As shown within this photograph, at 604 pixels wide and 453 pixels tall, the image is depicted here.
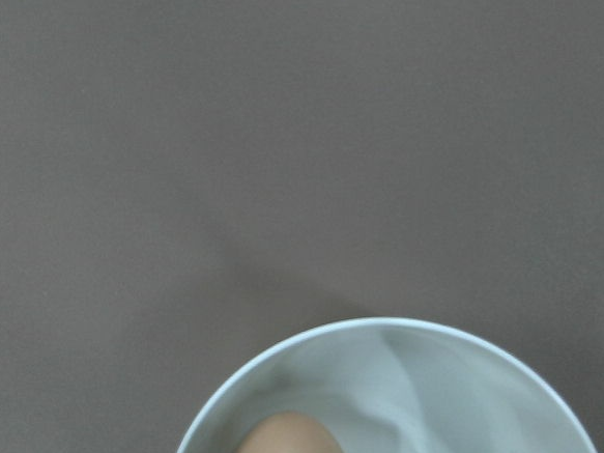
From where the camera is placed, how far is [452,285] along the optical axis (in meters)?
0.173

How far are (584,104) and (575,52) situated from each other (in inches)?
0.75

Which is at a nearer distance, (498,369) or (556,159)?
(498,369)

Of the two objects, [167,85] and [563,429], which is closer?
[563,429]

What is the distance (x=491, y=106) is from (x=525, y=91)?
1.4cm

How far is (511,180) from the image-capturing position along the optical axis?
17.3cm

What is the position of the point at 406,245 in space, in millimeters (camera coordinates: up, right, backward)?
(-7, 37, -172)

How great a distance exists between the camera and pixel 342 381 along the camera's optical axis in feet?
0.555

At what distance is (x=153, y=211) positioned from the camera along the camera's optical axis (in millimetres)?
168

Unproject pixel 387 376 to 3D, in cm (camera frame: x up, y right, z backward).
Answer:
(-5.3, 3.0, -17.0)

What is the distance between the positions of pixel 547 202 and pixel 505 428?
80mm

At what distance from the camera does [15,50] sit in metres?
0.164

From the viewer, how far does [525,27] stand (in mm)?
172

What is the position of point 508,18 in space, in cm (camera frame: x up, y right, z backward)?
(7.5, 7.4, -17.2)

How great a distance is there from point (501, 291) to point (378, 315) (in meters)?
0.046

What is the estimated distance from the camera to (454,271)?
0.173m

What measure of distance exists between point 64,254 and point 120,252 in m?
0.019

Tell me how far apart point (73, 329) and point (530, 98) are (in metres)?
0.182

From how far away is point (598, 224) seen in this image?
17.5cm

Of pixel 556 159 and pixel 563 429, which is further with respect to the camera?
pixel 556 159

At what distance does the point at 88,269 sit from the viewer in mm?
168
